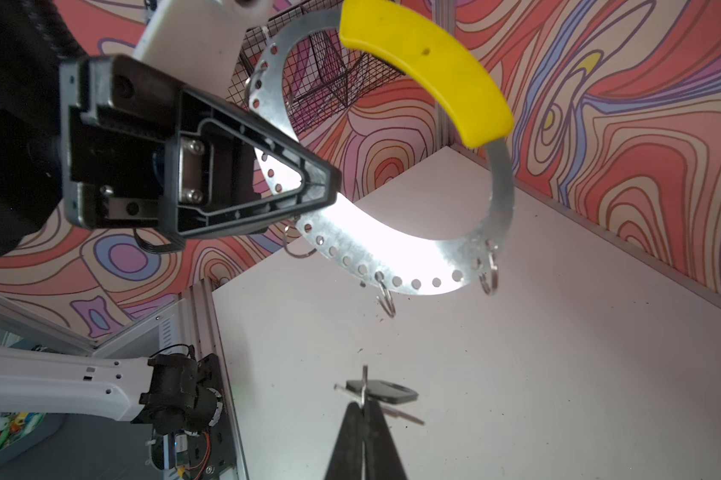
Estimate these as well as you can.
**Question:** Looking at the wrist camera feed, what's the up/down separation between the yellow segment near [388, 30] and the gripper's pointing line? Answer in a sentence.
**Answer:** Nudge it 110 mm up.

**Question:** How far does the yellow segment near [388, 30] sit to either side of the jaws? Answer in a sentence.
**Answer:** My estimate is 13 mm right.

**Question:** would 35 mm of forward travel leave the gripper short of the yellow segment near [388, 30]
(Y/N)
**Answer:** Y.

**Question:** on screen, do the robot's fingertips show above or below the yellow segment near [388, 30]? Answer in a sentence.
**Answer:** In the 2D image, the robot's fingertips are below the yellow segment near [388, 30].

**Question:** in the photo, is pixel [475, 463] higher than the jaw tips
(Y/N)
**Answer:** N.

